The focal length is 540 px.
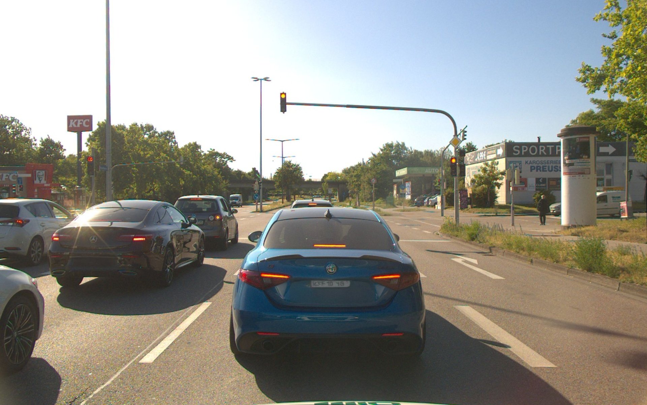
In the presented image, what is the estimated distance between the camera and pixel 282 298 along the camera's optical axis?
15.1 ft

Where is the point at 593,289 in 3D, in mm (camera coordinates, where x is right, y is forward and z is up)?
(4821, 9906, -1554)

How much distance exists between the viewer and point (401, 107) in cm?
2477

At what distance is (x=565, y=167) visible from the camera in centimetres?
2287

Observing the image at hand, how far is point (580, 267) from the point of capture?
1181cm

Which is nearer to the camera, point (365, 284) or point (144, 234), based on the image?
point (365, 284)

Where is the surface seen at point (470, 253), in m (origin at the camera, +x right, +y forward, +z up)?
(4.26, 16.31, -1.54)

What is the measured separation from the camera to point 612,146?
5569 cm

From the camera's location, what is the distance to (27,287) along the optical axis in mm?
4832

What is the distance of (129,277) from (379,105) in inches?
704

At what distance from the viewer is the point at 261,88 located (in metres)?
61.4

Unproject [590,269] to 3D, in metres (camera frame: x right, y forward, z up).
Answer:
(5.48, 11.38, -1.40)

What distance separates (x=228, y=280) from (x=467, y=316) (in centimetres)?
473

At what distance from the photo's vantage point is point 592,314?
25.1 feet

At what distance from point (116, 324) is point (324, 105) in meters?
19.0

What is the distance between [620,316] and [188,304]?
20.0 ft

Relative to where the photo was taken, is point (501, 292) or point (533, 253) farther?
point (533, 253)

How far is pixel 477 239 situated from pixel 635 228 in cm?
511

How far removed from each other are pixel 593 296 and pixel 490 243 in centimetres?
879

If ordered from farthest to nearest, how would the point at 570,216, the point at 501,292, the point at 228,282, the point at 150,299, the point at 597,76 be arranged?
1. the point at 597,76
2. the point at 570,216
3. the point at 228,282
4. the point at 501,292
5. the point at 150,299

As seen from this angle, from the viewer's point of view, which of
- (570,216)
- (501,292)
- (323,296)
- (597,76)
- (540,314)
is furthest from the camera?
(597,76)

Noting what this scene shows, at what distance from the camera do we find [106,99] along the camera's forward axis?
25.4 meters
